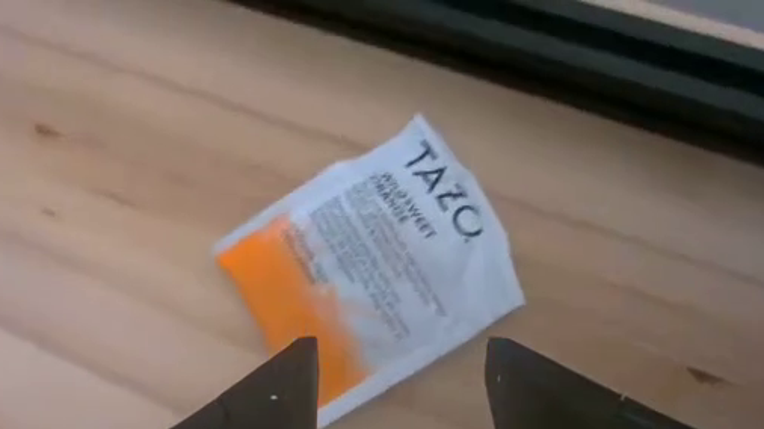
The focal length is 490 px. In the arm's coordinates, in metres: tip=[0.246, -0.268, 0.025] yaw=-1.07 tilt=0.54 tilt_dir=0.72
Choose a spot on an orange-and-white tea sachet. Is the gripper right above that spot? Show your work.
Orange-and-white tea sachet: at (366, 287)
Where the gripper would land: (413, 358)
Error right in the image ≈ -0.014 m
Error up in the image ≈ 0.021 m
Image right, in the arm's axes = (cos(yaw), sin(yaw)) = (cos(-1.07), sin(-1.07)) = (0.480, -0.877)
Image up, in the arm's axes = (-sin(yaw), cos(yaw)) = (0.877, 0.480)
Move = error right * image right + error up * image up = -0.014 * (0.480, -0.877) + 0.021 * (0.877, 0.480) = (0.012, 0.022) m
Goal = tip + move = (0.246, -0.268) + (0.012, 0.022) = (0.258, -0.246) m
Distance to move = sqrt(0.012^2 + 0.022^2) = 0.025 m
Lined up (within 0.02 m)? 0.025 >= 0.02, so no
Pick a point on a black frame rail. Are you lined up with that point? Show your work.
Black frame rail: at (607, 61)
Where the gripper would land: (413, 358)
Error right in the image ≈ 0.056 m
Error up in the image ≈ 0.082 m
Image right, in the arm's axes = (cos(yaw), sin(yaw)) = (cos(-1.07), sin(-1.07)) = (0.480, -0.877)
Image up, in the arm's axes = (-sin(yaw), cos(yaw)) = (0.877, 0.480)
Move = error right * image right + error up * image up = 0.056 * (0.480, -0.877) + 0.082 * (0.877, 0.480) = (0.099, -0.010) m
Goal = tip + move = (0.246, -0.268) + (0.099, -0.010) = (0.345, -0.278) m
Distance to move = sqrt(0.099^2 + (-0.010)^2) = 0.100 m
Lined up (within 0.02 m)? 0.100 >= 0.02, so no
